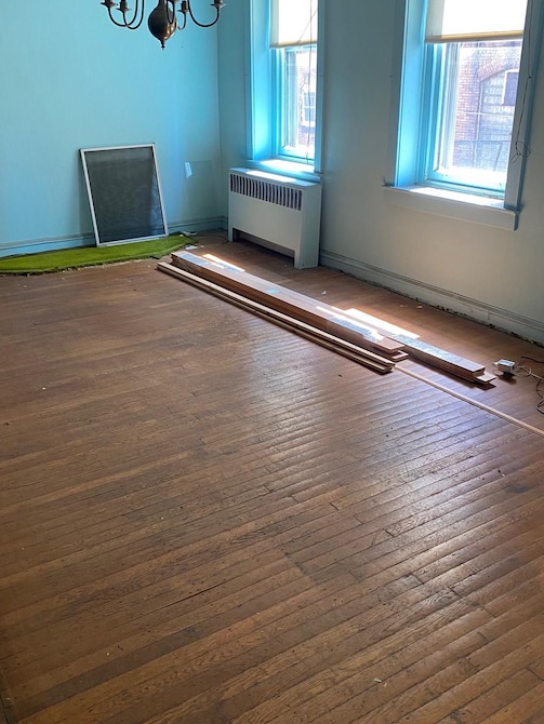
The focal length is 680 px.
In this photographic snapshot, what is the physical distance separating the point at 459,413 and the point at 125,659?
2137 millimetres

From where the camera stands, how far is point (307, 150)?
20.7 feet

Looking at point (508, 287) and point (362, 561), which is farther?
point (508, 287)

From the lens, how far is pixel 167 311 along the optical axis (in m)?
4.99

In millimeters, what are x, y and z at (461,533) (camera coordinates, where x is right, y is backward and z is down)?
(723, -2665, 656)

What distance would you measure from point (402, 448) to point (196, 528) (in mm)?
1094

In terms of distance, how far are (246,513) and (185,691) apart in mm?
851

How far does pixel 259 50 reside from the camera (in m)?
6.34

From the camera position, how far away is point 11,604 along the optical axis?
228 centimetres

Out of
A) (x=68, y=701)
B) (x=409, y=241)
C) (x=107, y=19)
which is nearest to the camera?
(x=68, y=701)

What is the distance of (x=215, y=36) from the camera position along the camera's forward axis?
268 inches

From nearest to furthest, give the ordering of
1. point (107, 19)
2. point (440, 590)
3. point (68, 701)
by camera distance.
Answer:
point (68, 701)
point (440, 590)
point (107, 19)

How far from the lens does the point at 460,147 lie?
4810mm

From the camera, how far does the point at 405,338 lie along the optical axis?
4.38m

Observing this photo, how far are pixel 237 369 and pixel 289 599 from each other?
6.20ft

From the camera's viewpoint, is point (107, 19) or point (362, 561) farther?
point (107, 19)

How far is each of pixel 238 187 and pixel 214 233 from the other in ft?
2.51

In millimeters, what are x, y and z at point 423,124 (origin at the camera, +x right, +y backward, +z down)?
(1100, -5021, -1729)

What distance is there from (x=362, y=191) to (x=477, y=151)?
1.06 m

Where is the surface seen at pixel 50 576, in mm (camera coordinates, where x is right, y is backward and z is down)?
(-788, -2409, 762)

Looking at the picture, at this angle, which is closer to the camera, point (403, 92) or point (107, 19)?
point (403, 92)

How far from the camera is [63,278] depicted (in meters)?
5.77

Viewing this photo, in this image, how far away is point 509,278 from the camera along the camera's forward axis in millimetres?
4471
